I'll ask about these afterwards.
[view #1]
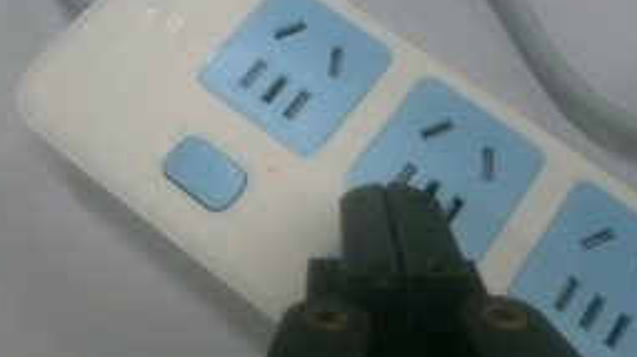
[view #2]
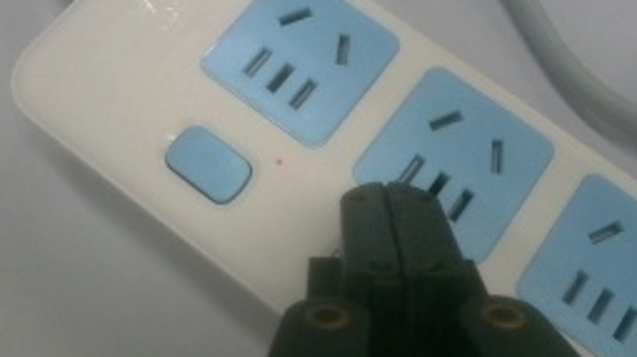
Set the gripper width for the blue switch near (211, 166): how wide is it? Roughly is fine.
1 cm
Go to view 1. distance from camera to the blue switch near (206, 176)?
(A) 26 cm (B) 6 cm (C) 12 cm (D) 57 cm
(C) 12 cm
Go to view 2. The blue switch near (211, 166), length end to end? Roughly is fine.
2 cm
